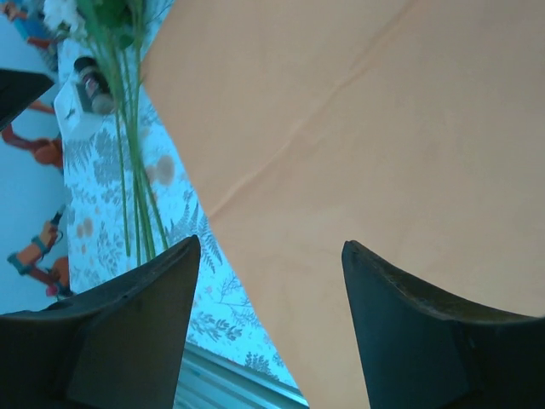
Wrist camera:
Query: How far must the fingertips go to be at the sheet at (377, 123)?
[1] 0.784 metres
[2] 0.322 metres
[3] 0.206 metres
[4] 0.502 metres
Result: 3
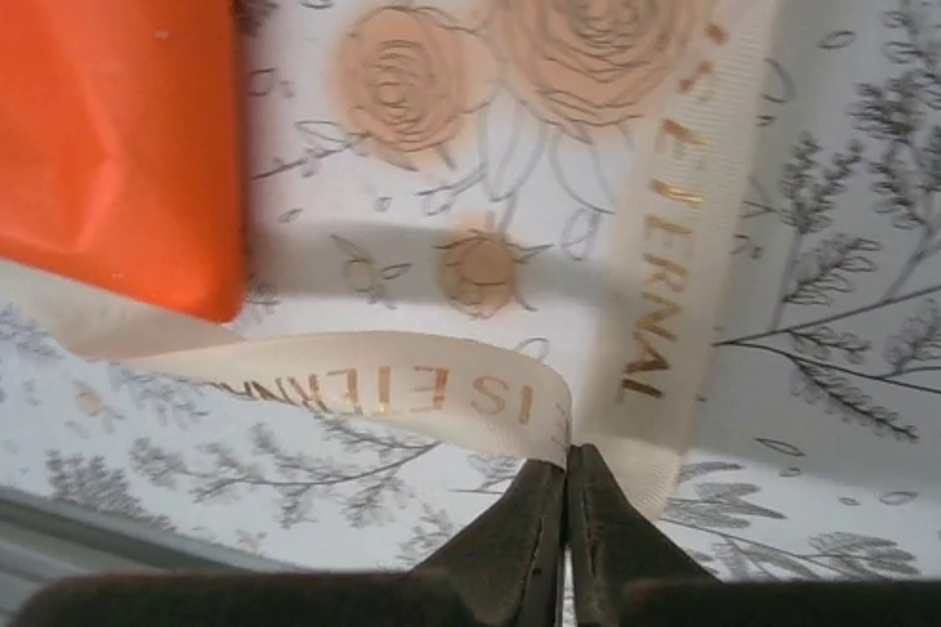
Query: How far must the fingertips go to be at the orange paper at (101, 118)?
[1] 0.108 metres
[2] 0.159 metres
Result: 1
